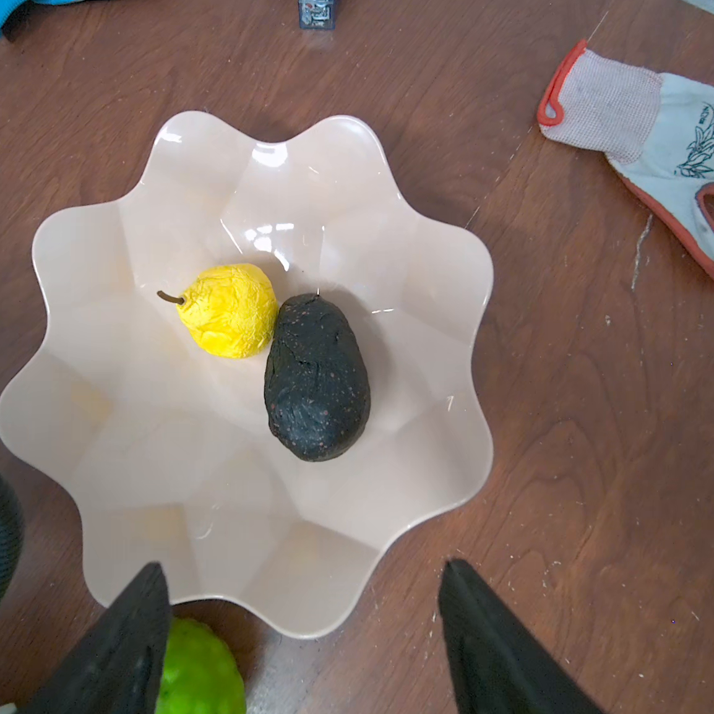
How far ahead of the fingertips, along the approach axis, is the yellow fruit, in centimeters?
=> 15.2 cm
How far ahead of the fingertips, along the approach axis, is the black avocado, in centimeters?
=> 11.7 cm
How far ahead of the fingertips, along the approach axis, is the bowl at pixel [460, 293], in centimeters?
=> 14.1 cm
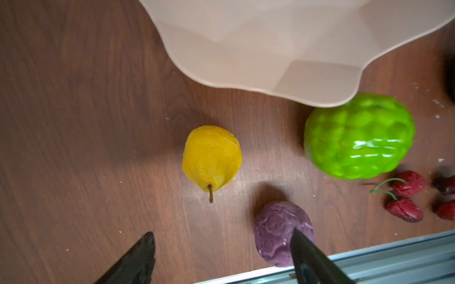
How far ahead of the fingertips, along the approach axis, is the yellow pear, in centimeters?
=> 4.1 cm
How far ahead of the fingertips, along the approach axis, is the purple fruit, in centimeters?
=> 3.9 cm
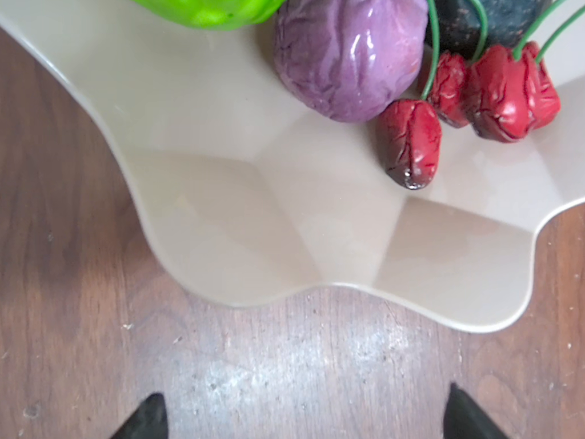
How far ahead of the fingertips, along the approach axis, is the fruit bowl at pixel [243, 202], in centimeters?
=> 4.9 cm
